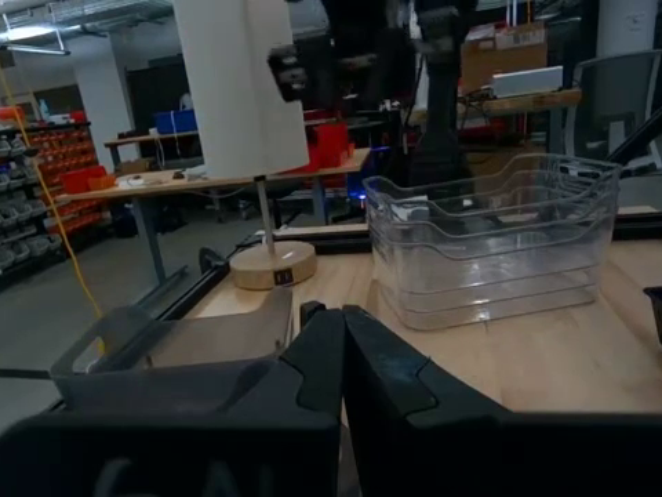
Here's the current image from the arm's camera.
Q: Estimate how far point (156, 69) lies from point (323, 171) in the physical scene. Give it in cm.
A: Around 373 centimetres.
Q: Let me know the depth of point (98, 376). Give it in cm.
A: I'd say 34 centimetres.
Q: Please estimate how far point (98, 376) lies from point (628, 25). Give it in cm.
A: Somewhere around 478 centimetres.
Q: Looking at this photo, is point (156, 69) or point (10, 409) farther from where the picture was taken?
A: The farther one is point (156, 69).
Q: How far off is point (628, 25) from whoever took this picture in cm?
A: Close to 381 centimetres.
